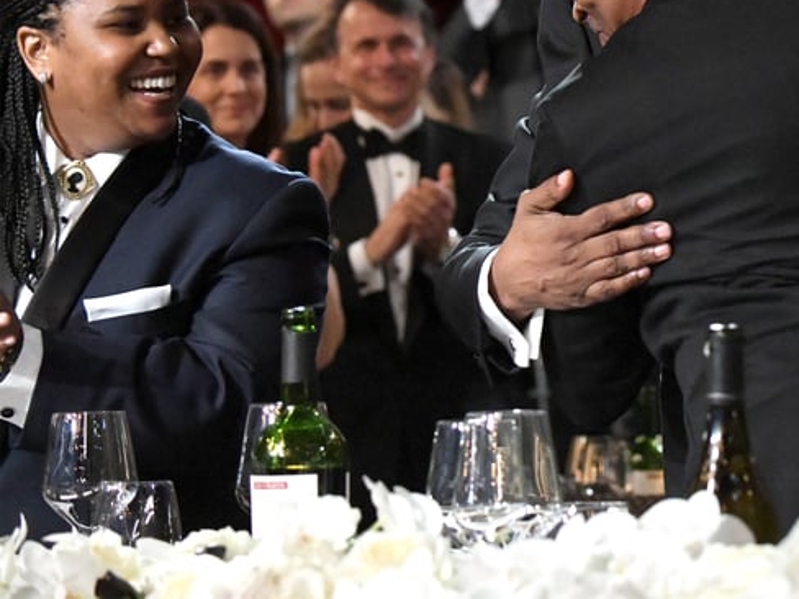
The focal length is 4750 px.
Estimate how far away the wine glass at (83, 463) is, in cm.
464.8
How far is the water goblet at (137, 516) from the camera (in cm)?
443.7
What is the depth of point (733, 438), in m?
3.730
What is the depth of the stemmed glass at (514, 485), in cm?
412.5
